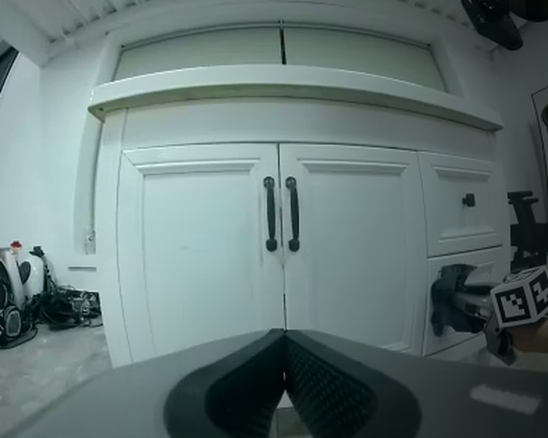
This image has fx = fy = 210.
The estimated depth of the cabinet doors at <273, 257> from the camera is 33.2 cm.
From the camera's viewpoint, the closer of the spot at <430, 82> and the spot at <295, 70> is the spot at <295, 70>.
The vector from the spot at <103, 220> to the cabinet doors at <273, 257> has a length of 30.3 cm.
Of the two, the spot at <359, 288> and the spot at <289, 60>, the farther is the spot at <289, 60>.
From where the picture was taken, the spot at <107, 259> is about 30.4 cm away.
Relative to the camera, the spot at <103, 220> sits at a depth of 30.9 cm.
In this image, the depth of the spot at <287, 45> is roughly 161.6 cm.
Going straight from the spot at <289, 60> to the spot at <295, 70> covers 169.9 cm.
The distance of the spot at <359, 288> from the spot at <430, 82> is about 245.9 cm.
